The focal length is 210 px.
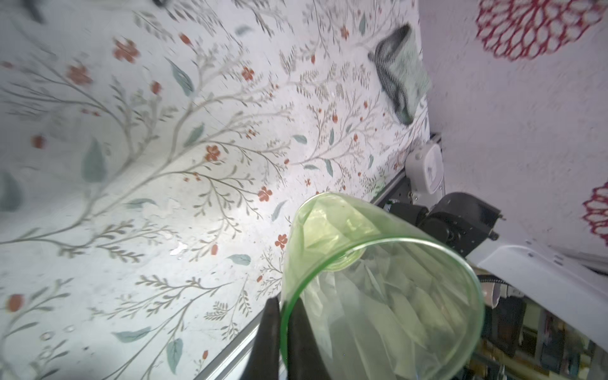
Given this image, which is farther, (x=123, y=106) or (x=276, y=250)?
(x=276, y=250)

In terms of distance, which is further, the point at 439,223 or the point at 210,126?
the point at 439,223

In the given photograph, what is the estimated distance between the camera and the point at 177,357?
207 mm

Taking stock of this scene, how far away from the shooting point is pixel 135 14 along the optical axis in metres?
0.17

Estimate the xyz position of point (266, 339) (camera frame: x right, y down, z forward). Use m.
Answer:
(-0.006, 0.044, 0.066)

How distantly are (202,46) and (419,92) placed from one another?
0.41 m

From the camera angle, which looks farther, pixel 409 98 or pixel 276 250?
pixel 409 98

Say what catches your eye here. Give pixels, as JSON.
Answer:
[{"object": "green cup", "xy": [378, 296]}]

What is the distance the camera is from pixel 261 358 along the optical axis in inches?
2.32

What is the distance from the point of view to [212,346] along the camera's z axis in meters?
0.23

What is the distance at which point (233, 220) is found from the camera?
230mm

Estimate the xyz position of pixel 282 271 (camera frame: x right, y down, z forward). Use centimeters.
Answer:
(-0.5, 10.1, 27.6)

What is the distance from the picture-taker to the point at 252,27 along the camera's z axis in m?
0.22

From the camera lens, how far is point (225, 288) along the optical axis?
231 millimetres

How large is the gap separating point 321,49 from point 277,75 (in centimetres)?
8.7

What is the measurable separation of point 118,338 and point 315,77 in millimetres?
330

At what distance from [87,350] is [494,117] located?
747 millimetres

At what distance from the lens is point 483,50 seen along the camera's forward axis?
0.44m
